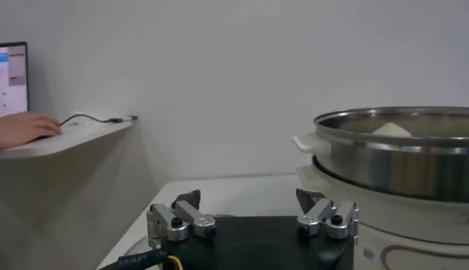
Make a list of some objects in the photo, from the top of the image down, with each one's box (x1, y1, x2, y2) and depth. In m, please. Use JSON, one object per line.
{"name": "computer monitor", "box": [0, 42, 29, 117], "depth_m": 0.711}
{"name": "white electric steamer pot", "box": [293, 107, 469, 270], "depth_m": 0.273}
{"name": "white wall shelf", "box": [0, 122, 133, 159], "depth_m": 0.557}

